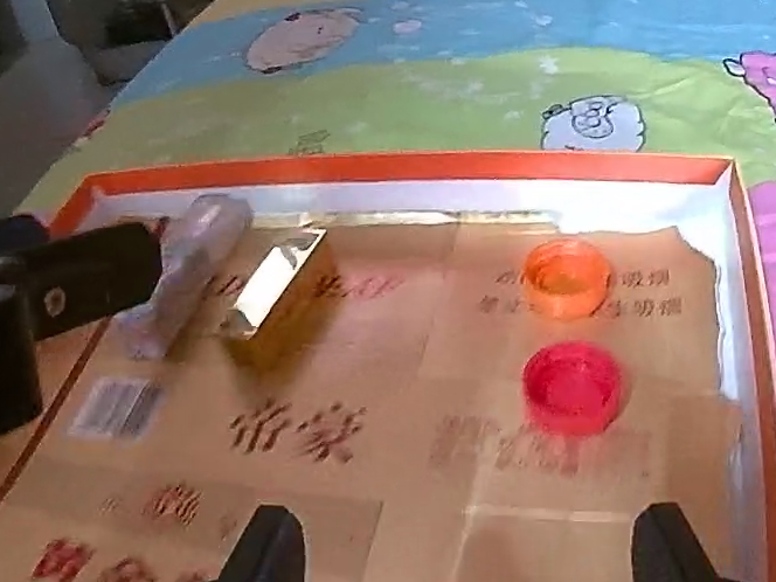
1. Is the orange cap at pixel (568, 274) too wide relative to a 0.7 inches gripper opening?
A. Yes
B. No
A
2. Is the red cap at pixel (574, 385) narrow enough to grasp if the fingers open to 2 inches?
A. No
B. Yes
B
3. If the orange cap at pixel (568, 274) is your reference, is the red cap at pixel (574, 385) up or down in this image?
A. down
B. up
A
